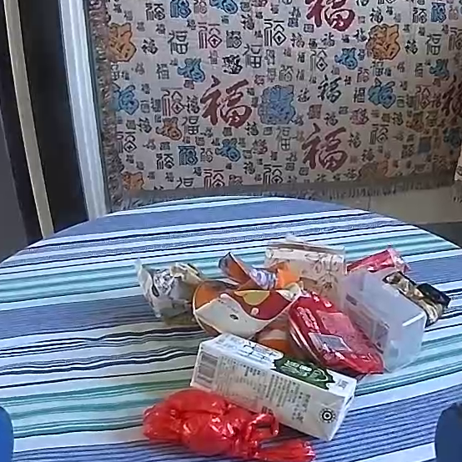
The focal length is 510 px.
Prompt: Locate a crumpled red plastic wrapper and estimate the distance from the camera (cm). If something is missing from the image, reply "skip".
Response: (223, 424), 35 cm

